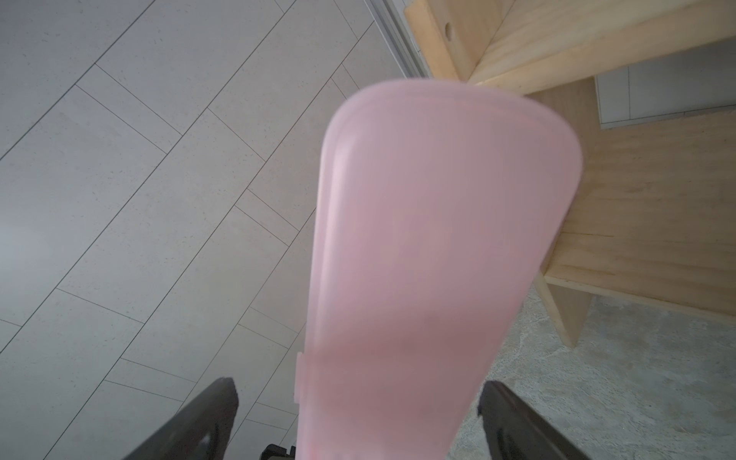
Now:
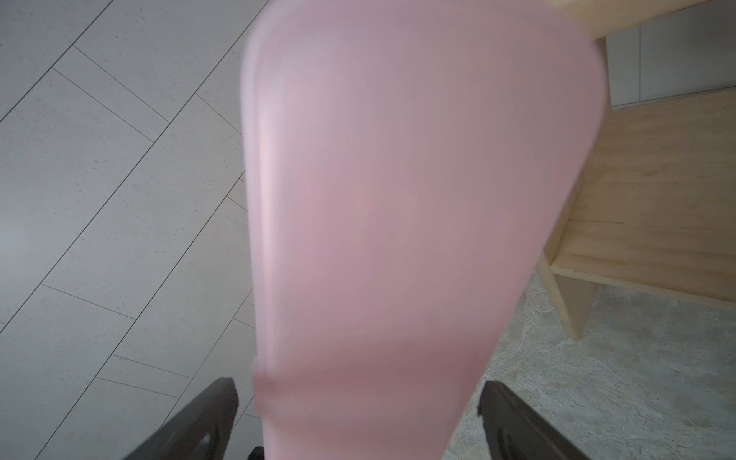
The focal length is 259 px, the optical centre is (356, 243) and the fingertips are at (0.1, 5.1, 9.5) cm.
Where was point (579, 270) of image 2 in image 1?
[570, 280]
